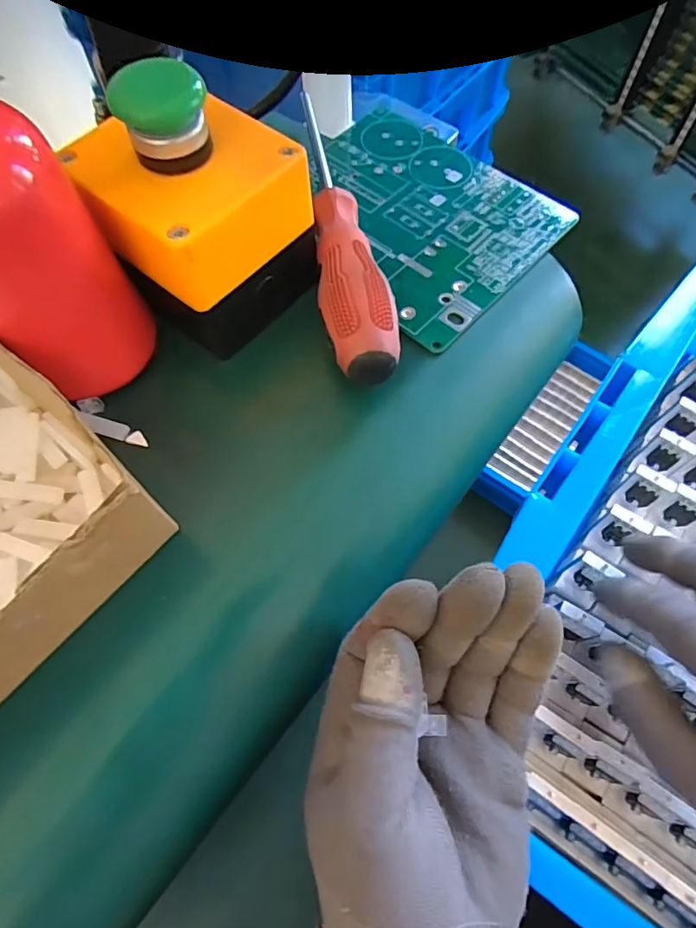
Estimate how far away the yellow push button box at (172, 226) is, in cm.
21.5
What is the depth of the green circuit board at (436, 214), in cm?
27.5
